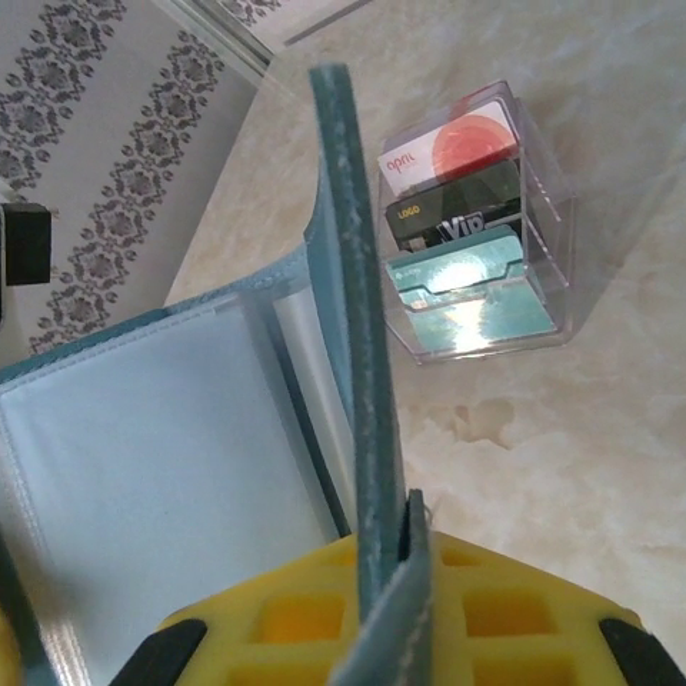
### If the teal-green card seen at 458,293 were pushed to the left in the image, would it end up nearer the photo's centre?
yes

### After a vertical flip of this frame, where would the red disc seen at 458,143 appear: right or left?
right

